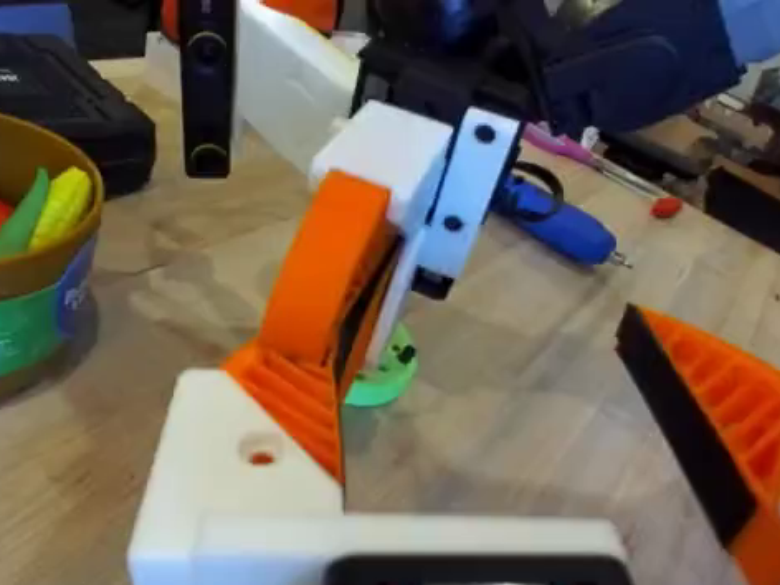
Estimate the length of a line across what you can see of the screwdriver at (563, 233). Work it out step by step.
True size ≈ 4.6 cm
Edges: (554, 250), (578, 208)
Size in the image = √((578 − 554)² + (250 − 208)²) = 48 px
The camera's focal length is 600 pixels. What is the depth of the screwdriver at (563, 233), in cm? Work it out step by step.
Depth = focal length × true size / size in the image = 600 × 4.6 / 48 = 57.5 cm
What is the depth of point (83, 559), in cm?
25.9
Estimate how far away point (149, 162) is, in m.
0.466
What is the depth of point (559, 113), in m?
0.298
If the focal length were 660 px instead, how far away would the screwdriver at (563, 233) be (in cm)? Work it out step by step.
Depth = focal length × true size / size in the image = 660 × 4.6 / 48 = 63.2 cm
